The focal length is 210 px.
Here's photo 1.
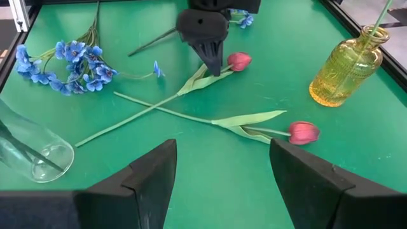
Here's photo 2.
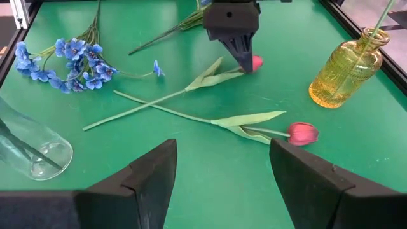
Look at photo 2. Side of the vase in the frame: left.
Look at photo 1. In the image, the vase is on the right.
